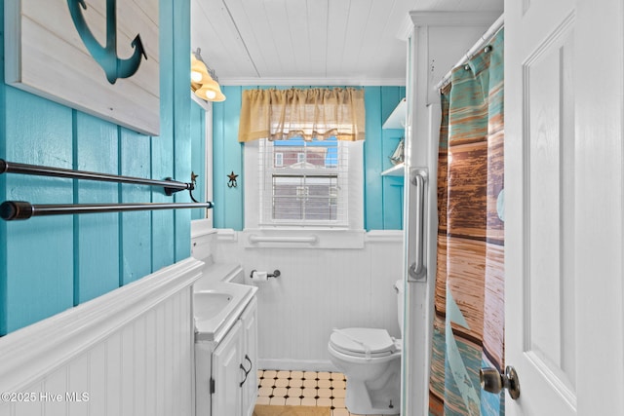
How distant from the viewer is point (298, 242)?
2.59m

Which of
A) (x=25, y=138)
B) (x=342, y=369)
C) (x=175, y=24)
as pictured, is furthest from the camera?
(x=342, y=369)

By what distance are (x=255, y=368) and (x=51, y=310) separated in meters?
1.57

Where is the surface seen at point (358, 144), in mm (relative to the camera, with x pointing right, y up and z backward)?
(358, 490, -2621)

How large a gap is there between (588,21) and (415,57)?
1304 millimetres

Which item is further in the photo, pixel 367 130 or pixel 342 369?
pixel 367 130

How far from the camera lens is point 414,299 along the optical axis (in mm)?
1705

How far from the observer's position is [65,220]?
69cm

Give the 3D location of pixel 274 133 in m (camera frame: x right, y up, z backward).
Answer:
(-0.28, 0.56, -2.55)

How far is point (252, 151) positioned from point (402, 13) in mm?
1419

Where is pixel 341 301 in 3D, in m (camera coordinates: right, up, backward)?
(0.23, -0.72, -2.61)

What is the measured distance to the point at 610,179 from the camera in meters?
0.42

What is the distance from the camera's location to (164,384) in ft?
3.49

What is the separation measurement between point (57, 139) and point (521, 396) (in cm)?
107

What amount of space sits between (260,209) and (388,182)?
101 centimetres

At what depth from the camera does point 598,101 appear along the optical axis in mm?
448

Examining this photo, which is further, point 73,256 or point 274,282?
point 274,282

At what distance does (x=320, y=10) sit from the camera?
1.68 m

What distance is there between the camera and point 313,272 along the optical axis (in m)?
2.62

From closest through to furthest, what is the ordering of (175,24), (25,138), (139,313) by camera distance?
(25,138)
(139,313)
(175,24)

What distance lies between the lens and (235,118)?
8.66ft

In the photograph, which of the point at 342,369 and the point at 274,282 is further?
the point at 274,282

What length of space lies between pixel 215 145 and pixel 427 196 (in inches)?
67.5
